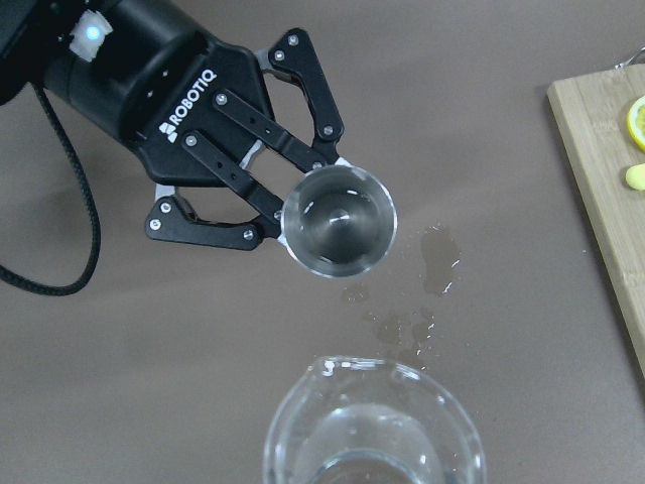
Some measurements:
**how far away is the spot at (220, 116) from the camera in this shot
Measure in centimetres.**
Depth: 23.9 centimetres.

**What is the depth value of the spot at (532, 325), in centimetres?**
Estimated at 38.8 centimetres.

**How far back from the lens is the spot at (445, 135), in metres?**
Approximately 0.433 metres.

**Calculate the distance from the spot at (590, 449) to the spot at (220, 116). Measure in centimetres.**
My estimate is 36.8 centimetres.

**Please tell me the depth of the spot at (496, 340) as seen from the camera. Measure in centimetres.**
The depth is 38.8 centimetres.

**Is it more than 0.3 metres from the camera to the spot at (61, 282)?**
yes

